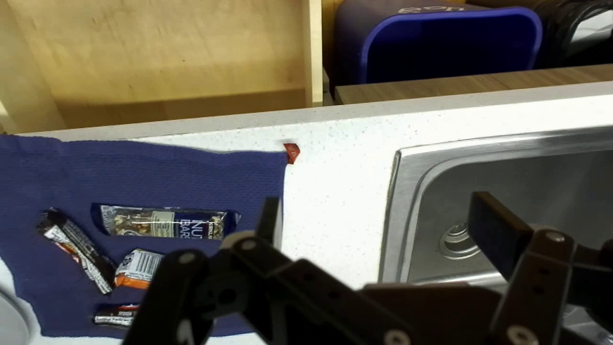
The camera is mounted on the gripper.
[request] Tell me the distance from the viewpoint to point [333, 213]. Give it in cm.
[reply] 44.6
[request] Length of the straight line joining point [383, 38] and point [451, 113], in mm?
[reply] 663
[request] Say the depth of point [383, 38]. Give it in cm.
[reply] 97.4
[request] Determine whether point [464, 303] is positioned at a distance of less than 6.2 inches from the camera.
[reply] Yes
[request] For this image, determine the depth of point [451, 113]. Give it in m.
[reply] 0.385
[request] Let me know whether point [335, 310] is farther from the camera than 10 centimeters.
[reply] No
